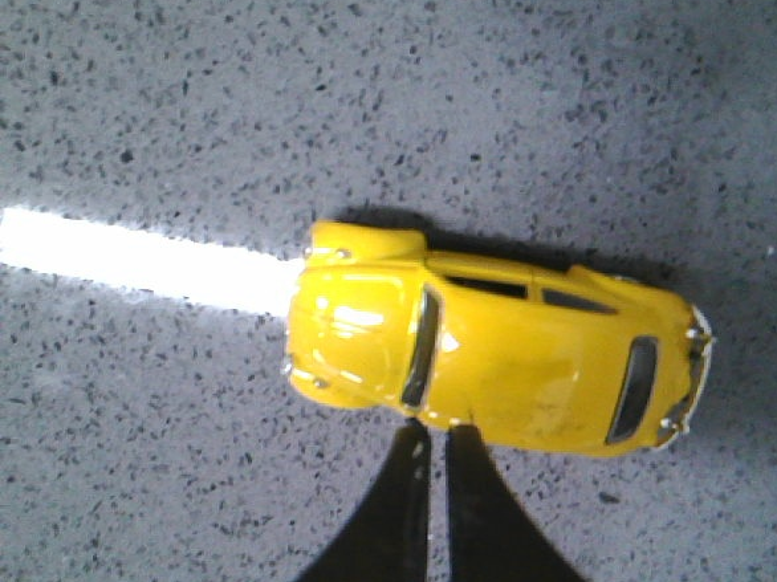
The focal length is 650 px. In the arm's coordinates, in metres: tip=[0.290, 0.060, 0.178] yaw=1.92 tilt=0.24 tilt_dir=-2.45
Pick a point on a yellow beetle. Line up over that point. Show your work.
Yellow beetle: pixel (585, 361)
Where the gripper would land: (442, 413)
Error right in the image ≈ 0.032 m
Error up in the image ≈ 0.012 m
Image right, in the arm's axes = (cos(yaw), sin(yaw)) = (cos(1.92), sin(1.92)) = (-0.342, 0.940)
Image up, in the arm's axes = (-sin(yaw), cos(yaw)) = (-0.940, -0.342)
Move = error right · image right + error up · image up = 0.032 · (-0.342, 0.940) + 0.012 · (-0.940, -0.342) = (-0.022, 0.026) m
Goal = tip + move = (0.290, 0.060) + (-0.022, 0.026) = (0.268, 0.086) m
Distance to move = √((-0.022)² + 0.026²) = 0.034 m
Lined up before the move (within 0.02 m)? 0.034 ≥ 0.02, so no
